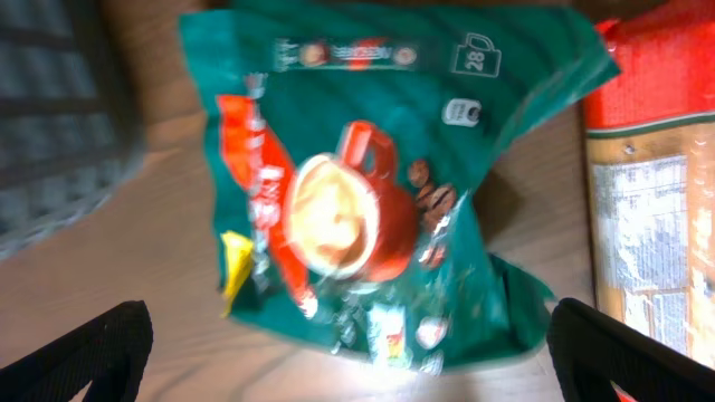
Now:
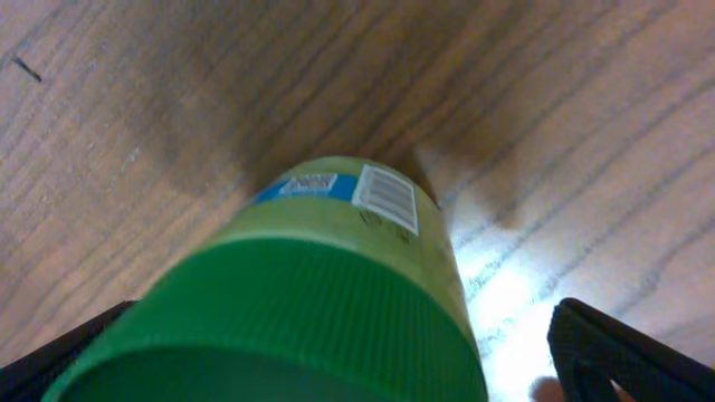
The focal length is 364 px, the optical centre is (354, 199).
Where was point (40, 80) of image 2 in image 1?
out of view
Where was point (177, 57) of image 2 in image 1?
out of view
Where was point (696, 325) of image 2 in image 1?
out of view
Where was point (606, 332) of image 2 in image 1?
on the gripper
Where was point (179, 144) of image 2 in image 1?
out of view
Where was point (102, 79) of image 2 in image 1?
out of view
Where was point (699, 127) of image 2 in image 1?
out of view
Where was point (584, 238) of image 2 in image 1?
out of view
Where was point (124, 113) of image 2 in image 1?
out of view
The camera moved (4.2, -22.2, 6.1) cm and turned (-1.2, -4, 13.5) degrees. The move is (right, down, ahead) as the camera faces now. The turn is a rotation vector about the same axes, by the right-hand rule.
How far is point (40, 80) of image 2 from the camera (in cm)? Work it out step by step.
Same point in image 1: out of view, so can't triangulate
Estimated depth ~ 12.1 cm
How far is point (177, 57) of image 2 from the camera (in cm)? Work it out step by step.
Same point in image 1: out of view, so can't triangulate
Estimated depth ~ 11.2 cm
